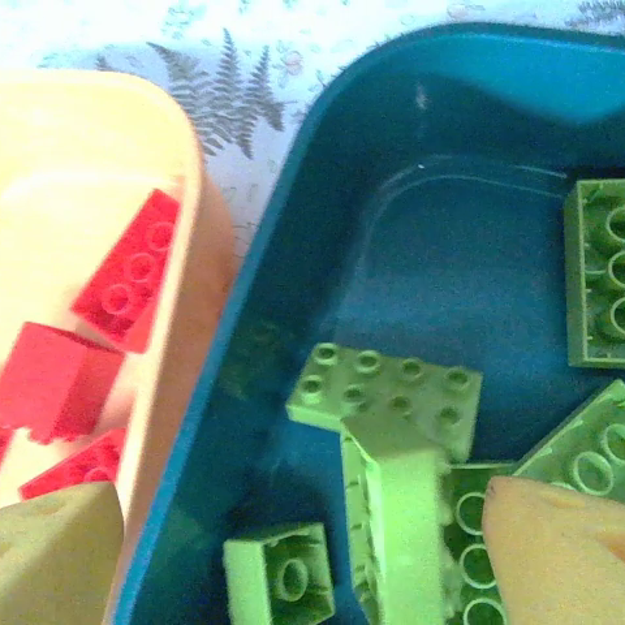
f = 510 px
1. Pulling the orange tub at (33,195) toward the side edge of the photo it's farthest from: left or right?
Right.
2. If you stood in front of the camera facing into its lens, which hand would be on the side of the teal tub at (462,233): right or left?
Left.
3. Looking at this photo directly, which side of the picture is the orange tub at (33,195) on, left or right?
Left.
